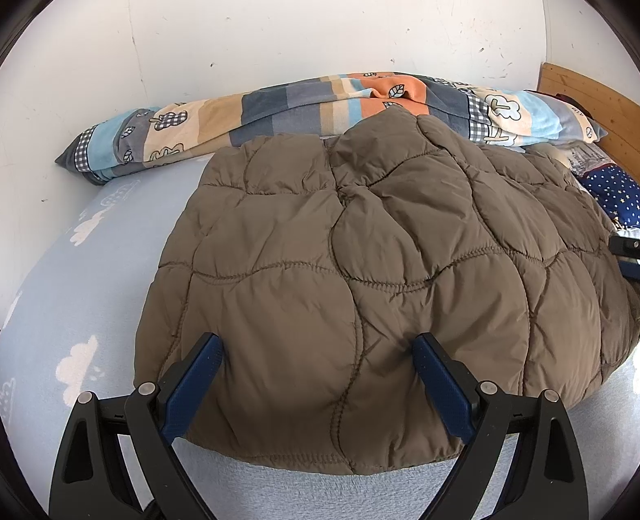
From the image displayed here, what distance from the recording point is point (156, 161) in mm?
521

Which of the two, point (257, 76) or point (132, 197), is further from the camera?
point (257, 76)

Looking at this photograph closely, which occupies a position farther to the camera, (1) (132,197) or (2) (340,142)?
(1) (132,197)

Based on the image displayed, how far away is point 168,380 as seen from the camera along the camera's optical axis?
0.225 ft

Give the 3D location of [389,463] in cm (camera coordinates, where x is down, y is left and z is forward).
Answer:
(8.8, -3.1, 7.9)

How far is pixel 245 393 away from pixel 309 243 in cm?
8.4

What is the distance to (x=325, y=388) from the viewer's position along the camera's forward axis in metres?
0.096

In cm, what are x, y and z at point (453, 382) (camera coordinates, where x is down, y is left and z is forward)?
(4.1, -4.6, 6.9)

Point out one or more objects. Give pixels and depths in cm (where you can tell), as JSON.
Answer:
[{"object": "brown quilted jacket", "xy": [360, 254], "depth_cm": 12.6}, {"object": "wooden headboard", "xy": [597, 103]}, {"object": "rolled patchwork blanket", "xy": [320, 103], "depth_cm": 49.3}]

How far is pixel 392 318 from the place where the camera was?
0.108 metres

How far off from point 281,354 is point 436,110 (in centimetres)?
63.1

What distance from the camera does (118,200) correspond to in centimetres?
44.9

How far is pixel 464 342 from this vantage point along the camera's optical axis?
0.096m

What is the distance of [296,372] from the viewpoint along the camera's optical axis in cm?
9.8

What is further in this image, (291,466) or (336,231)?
(336,231)

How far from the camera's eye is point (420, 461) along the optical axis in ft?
0.254

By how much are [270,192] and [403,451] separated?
192 millimetres

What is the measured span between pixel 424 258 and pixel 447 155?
9.4cm
